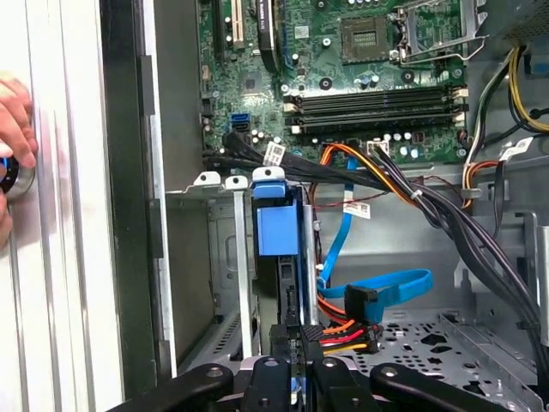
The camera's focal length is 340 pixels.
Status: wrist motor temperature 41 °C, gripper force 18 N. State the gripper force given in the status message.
The gripper force is 18 N.
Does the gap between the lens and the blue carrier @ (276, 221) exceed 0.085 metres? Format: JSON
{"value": true}
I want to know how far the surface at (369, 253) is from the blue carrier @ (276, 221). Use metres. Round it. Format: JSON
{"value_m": 0.18}
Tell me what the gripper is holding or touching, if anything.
The gripper appears to be holding a narrow upright part with a bright blue plastic section.
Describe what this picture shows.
A black gripper reaches into an open computer case with a green circuit board, bundles of cables and metal brackets, while a person's hand is visible at the left edge.
